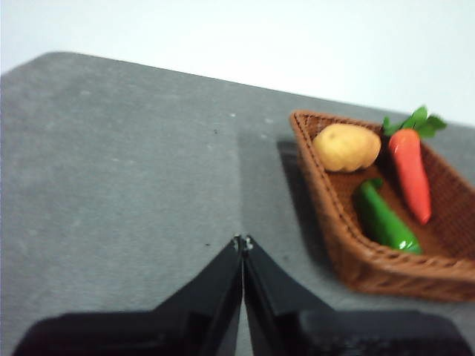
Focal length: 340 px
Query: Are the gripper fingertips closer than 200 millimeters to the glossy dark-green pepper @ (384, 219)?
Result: no
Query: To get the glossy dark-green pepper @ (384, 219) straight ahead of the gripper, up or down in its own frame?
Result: down
